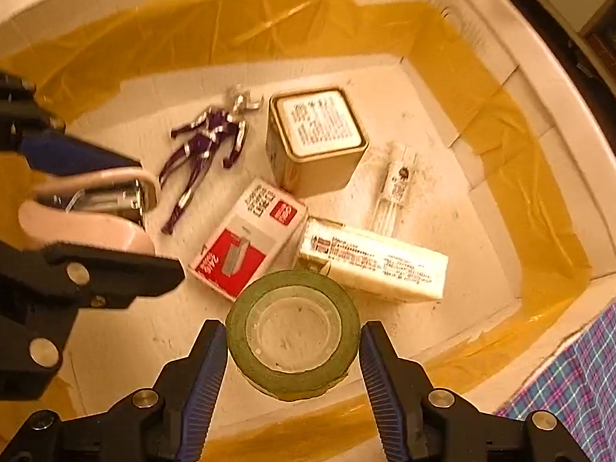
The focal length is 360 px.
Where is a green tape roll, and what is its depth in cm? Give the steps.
Position in the image: (293, 327)
Edge pixels: (242, 371), (347, 294)
Span in pixels = sqrt((347 - 242)^2 + (371 - 294)^2) = 130 px
Physical span: about 4.3 cm
Depth = focal length * physical span / span in pixels = 360 * 4.3 / 130 = 11.9 cm
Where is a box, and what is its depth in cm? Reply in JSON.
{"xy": [316, 144], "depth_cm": 19.9}
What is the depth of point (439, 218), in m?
0.245
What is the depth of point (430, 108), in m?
0.261
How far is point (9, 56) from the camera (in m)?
0.130
